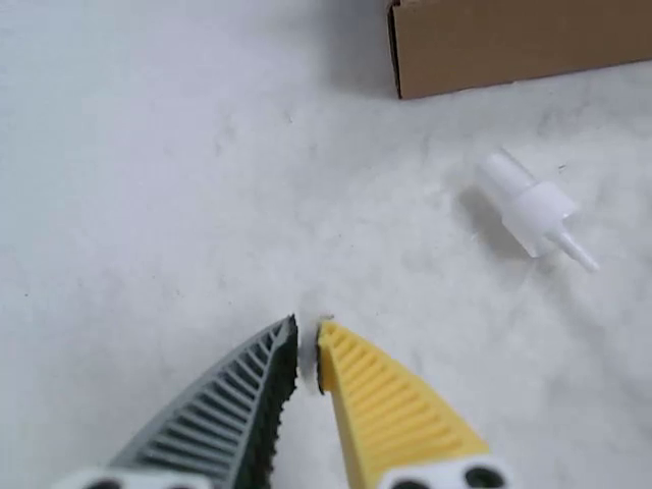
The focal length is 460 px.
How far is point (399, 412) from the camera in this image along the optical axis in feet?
0.315

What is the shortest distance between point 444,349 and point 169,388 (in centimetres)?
11.0

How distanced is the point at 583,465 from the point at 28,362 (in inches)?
8.99

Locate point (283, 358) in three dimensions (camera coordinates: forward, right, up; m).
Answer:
(0.123, -0.012, -0.030)

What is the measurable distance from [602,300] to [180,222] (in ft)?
0.591

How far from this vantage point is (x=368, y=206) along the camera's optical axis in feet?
0.652

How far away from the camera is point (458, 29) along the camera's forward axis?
0.196m

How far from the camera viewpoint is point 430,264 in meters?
0.182

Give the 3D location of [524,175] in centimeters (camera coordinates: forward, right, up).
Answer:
(18.1, 7.7, 2.8)

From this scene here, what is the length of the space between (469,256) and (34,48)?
12.80 inches

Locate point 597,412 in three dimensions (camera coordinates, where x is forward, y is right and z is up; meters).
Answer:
(0.150, 0.088, -0.054)

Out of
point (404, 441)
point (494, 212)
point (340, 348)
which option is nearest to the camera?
point (404, 441)

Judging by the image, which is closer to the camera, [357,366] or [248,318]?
[357,366]

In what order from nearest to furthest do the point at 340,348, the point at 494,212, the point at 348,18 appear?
1. the point at 340,348
2. the point at 494,212
3. the point at 348,18

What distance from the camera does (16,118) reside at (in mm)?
289

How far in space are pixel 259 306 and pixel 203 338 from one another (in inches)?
1.08

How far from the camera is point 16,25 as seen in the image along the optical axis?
336 millimetres

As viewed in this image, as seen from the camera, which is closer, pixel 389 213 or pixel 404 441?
pixel 404 441

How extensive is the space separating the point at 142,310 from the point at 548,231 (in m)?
0.171

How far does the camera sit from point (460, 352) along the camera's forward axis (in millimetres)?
166

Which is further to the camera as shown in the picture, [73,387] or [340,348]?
[73,387]

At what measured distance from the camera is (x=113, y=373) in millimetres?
197

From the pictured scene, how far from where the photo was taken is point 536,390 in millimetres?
156
